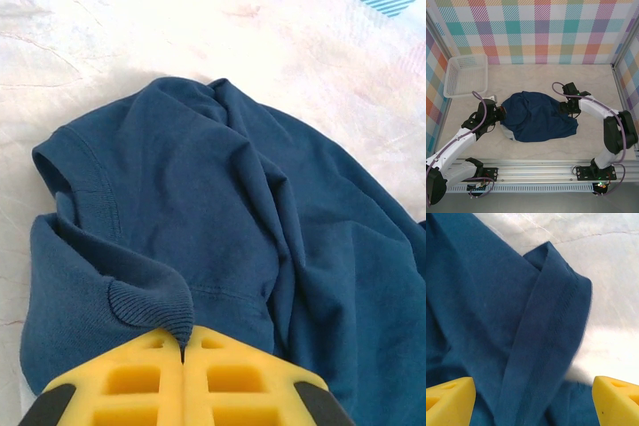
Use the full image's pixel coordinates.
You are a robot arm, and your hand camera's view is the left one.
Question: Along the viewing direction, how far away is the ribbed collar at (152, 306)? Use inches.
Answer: 3.8 in

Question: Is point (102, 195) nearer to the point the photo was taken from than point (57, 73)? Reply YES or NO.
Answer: YES

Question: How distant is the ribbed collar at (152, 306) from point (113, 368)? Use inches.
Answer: 1.2 in

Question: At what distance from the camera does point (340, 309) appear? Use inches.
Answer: 9.5 in

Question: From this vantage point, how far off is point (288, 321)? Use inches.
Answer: 9.7 in

